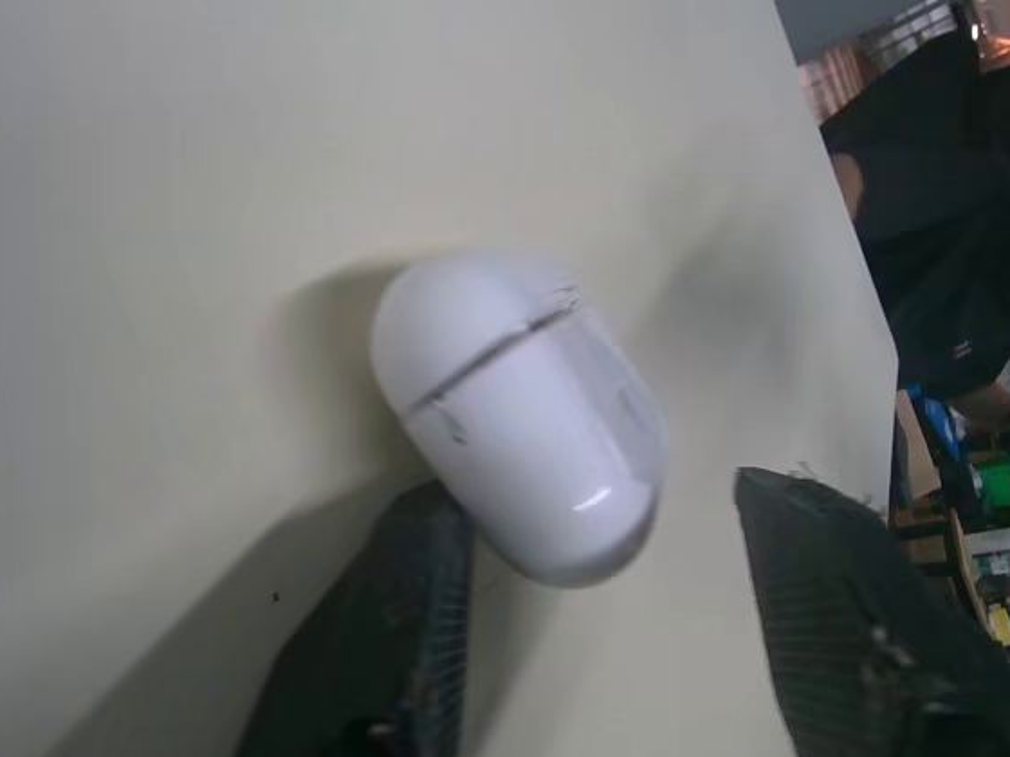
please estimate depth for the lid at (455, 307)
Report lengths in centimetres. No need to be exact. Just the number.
8
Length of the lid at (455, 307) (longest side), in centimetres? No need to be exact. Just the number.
2
